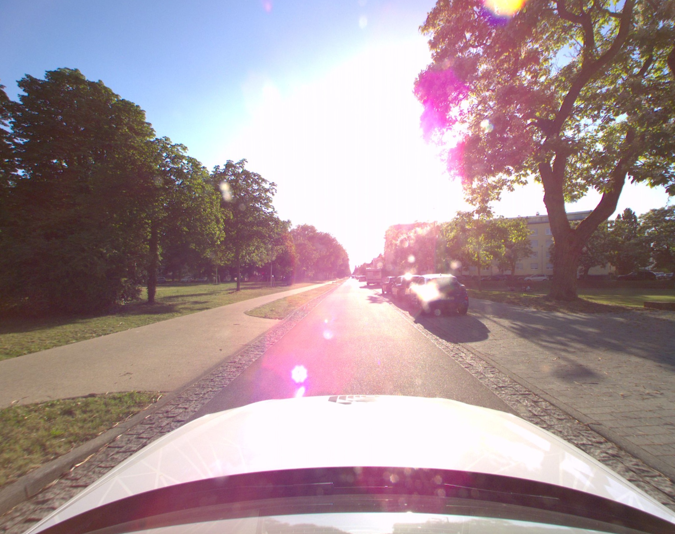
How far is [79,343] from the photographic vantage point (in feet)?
23.0

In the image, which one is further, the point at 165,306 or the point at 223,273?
the point at 223,273

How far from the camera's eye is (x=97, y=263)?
990cm

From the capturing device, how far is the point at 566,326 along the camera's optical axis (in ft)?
26.1

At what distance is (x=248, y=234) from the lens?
2201 centimetres

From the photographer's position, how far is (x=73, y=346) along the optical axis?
6.70 metres

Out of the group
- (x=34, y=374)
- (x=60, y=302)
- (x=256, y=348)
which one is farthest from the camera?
(x=60, y=302)

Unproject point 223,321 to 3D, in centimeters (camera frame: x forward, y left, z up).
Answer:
(1038, 368, -178)

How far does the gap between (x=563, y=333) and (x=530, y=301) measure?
6.49 metres

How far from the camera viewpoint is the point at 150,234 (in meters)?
15.2

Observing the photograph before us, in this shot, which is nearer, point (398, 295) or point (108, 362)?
point (108, 362)

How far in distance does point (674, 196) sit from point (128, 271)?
17453 mm

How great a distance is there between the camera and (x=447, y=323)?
9.75 metres

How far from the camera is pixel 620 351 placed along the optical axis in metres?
5.51

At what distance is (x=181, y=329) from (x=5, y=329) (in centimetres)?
381

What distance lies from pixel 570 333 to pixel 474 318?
125 inches

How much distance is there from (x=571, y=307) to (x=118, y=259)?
611 inches

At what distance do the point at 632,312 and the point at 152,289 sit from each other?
17.4 m

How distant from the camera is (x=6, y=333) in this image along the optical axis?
727 centimetres

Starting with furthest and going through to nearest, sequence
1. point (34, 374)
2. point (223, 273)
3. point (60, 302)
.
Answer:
point (223, 273)
point (60, 302)
point (34, 374)

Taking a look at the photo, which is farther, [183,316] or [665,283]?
[665,283]

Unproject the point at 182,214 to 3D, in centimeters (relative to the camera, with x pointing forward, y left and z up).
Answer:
(1229, 585, 196)

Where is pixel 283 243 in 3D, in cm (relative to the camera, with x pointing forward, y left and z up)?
(2330, 394, 167)
